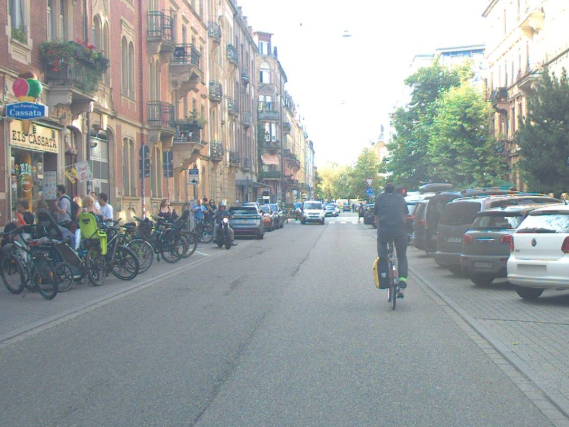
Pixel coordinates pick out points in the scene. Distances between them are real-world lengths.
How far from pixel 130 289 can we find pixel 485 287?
643cm

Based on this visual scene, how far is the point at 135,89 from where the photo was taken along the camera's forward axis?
112 ft

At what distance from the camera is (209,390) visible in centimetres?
720

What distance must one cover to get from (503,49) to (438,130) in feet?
23.4

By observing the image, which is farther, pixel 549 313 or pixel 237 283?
pixel 237 283

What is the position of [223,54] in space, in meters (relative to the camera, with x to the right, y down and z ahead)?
(-4.18, -10.47, 59.06)

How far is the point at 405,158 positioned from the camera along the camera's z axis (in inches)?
2615

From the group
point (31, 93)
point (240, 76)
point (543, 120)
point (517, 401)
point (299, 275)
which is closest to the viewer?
point (517, 401)

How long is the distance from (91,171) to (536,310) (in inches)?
642

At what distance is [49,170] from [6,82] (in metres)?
4.23

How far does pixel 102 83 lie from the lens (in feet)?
94.8

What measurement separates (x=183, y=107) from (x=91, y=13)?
1540cm

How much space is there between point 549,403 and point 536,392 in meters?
0.32

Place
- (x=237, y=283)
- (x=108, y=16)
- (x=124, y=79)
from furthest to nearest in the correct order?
(x=124, y=79) > (x=108, y=16) > (x=237, y=283)

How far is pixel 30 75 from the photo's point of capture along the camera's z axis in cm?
2051

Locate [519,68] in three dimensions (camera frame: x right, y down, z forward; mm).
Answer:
(15731, -9266, 55835)

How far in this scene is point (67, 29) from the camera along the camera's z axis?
26001mm

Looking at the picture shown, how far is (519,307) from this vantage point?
1219 cm

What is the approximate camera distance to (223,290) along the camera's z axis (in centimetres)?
1539

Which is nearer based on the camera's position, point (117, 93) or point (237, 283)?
point (237, 283)

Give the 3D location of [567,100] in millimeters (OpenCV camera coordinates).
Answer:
(11545, -4396, 33936)

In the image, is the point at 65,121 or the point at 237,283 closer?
the point at 237,283

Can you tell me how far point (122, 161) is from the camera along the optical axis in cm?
3172
